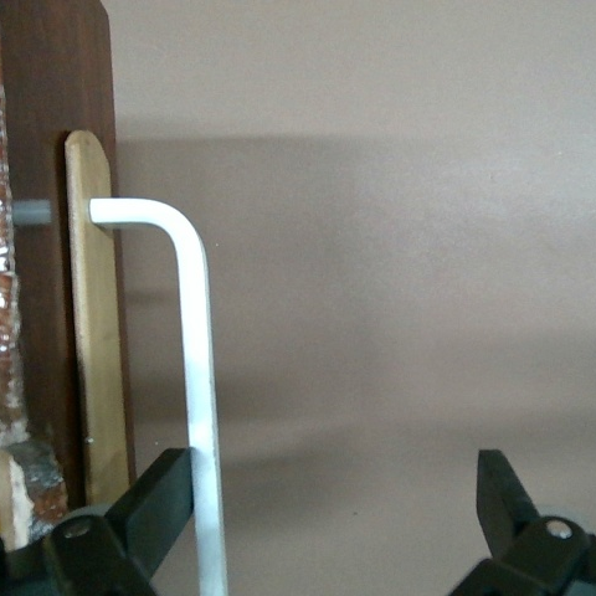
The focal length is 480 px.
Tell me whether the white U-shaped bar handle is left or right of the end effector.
It's left for the white U-shaped bar handle.
